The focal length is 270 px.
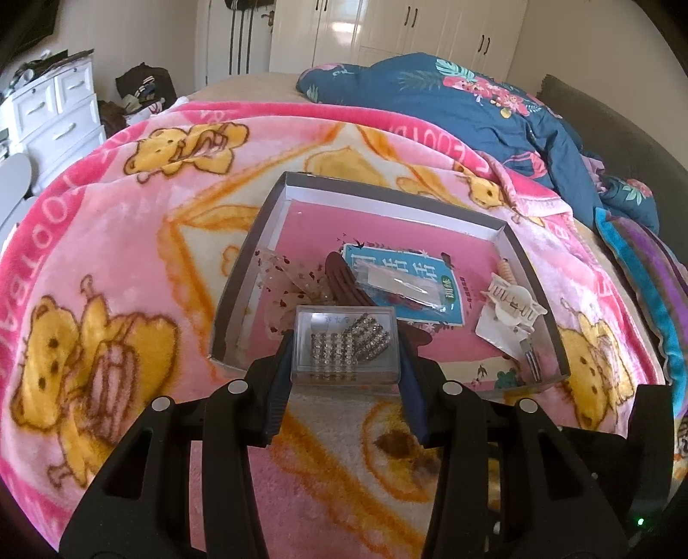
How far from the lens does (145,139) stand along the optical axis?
12.39 inches

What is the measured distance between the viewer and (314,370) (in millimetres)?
95

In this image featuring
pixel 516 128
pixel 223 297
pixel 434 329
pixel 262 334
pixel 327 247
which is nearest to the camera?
pixel 223 297

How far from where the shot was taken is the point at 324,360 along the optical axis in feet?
0.320

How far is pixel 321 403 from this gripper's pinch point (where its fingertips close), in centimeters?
7.0

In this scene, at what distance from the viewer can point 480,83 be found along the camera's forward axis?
45.4 cm

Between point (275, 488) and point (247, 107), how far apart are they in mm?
633

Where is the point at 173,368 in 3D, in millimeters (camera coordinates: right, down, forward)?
(-129, 71, 161)

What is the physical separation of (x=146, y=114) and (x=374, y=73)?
1367 mm

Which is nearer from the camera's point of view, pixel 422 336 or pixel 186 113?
pixel 422 336

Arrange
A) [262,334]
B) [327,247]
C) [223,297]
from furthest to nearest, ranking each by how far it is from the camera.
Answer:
1. [327,247]
2. [262,334]
3. [223,297]

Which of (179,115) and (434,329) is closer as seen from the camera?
(434,329)

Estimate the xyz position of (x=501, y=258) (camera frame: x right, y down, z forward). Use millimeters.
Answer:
(213, -22, 312)

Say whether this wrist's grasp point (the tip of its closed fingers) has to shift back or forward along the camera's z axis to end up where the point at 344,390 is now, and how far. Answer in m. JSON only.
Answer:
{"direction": "forward", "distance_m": 0.029}

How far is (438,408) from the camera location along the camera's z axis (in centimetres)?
7.0

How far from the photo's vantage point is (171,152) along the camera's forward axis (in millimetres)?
324

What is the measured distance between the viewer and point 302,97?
29.09 inches

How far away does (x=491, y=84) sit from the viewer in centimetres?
45.5

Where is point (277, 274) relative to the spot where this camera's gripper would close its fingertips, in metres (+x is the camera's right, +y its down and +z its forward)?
(-0.046, -0.035, 0.052)

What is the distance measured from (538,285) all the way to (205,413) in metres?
0.322

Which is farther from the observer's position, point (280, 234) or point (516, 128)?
point (516, 128)

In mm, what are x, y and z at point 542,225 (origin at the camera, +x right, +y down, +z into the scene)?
(403, -99, 422)

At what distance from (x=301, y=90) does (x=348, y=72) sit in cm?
23.7

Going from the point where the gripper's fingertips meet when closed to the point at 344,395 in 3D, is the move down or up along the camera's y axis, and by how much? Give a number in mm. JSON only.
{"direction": "down", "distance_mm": 49}

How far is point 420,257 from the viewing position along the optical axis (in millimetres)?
280

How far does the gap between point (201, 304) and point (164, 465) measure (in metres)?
0.176

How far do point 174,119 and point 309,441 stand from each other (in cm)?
56.3
